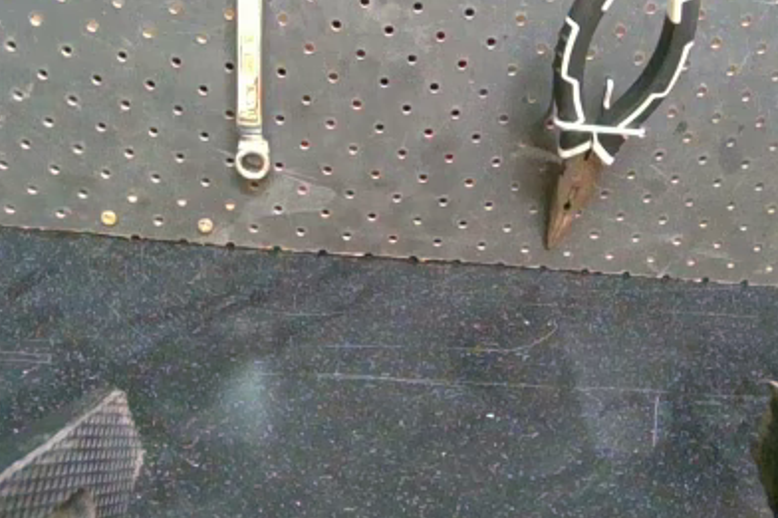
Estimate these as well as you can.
Q: Is the wrench inside 40 cm of the manipulator's finger tips? Return JSON.
A: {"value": true}
Q: What lateral correction lines the TCP up with the pliers? (Unit: centimeters) Return JSON. Positive means right.
A: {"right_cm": 6.3}
Q: How far is the pliers in front of your fingers, counting only the direction they point? (Unit: centimeters) Return JSON.
A: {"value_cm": 22.5}
